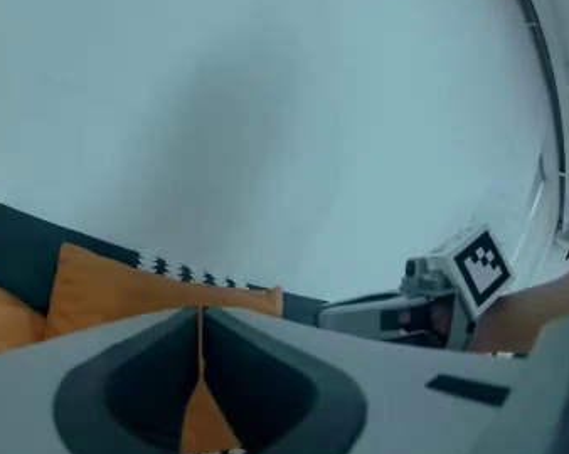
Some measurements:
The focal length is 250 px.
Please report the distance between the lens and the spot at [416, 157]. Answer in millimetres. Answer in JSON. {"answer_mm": 847}
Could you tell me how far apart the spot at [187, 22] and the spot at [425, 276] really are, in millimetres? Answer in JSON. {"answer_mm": 564}
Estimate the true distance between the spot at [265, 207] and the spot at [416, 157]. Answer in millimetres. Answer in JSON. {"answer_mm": 566}
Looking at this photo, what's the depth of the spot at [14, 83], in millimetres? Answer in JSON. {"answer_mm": 246}
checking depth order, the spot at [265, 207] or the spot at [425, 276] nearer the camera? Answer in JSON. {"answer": "spot at [425, 276]"}
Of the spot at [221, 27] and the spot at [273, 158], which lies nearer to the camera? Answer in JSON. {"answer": "spot at [221, 27]"}
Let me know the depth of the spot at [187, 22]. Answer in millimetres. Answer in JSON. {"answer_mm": 377}
